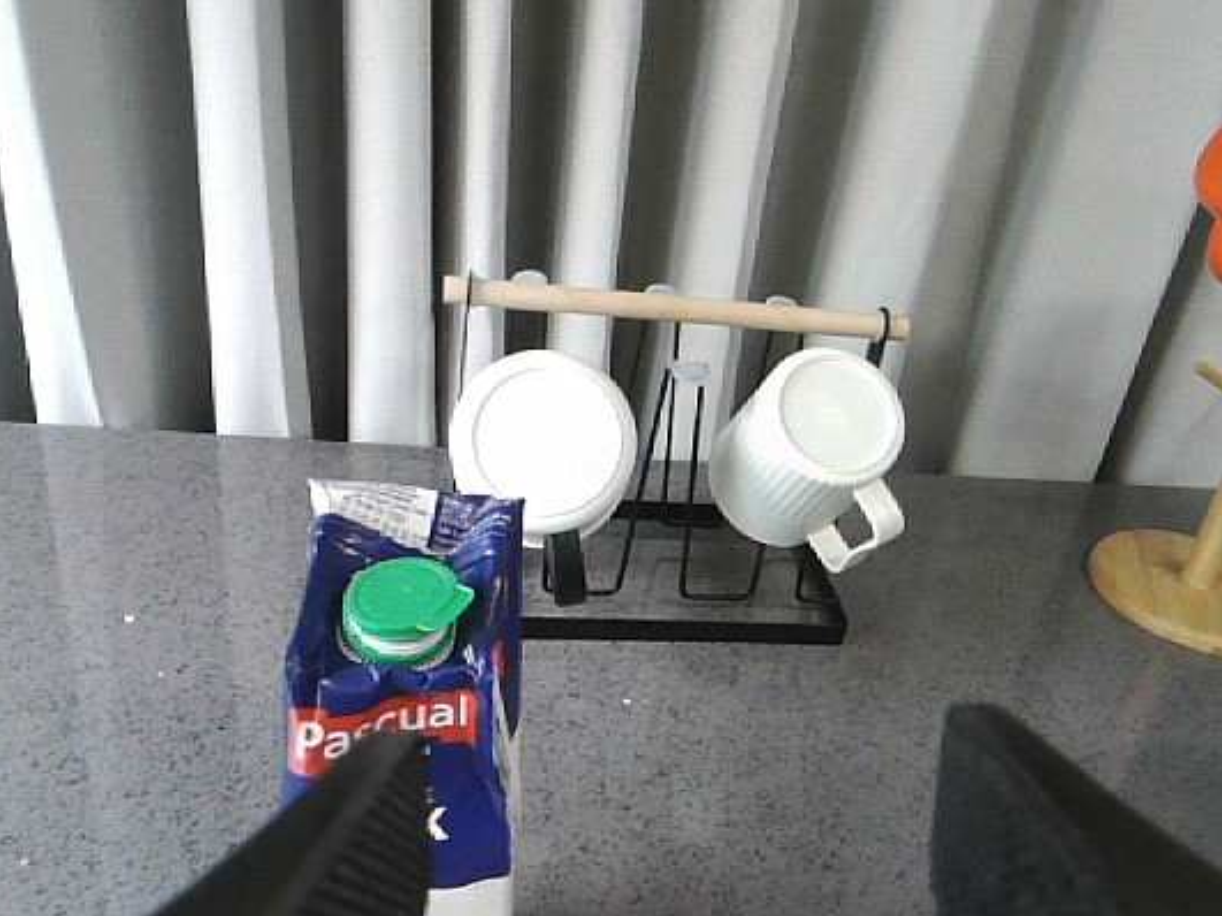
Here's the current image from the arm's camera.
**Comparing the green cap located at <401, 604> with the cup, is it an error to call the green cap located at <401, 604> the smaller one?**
no

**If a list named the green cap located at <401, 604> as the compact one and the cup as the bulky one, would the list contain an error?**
no

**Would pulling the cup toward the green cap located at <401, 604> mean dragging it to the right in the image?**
no

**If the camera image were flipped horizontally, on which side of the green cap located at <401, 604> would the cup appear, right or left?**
left

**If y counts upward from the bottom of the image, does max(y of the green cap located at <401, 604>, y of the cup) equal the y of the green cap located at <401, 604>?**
no

